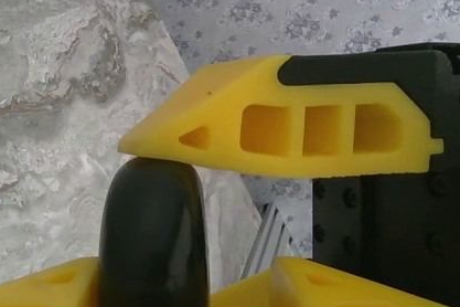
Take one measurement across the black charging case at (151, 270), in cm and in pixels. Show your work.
Physical span ≈ 1.9 cm
Endpoints: (99, 270), (206, 270)
Apparent span = 206 − 99 = 107 px
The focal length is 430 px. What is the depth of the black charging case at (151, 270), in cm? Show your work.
Distance from the camera = focal length × physical span ÷ apparent span = 430 × 1.9 ÷ 107 = 7.6 cm
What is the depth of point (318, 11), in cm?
61.0
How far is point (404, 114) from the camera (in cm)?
9.0
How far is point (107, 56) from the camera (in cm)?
47.8
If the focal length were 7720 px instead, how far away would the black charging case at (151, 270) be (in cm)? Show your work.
Distance from the camera = focal length × physical span ÷ apparent span = 7720 × 1.9 ÷ 107 = 137.1 cm
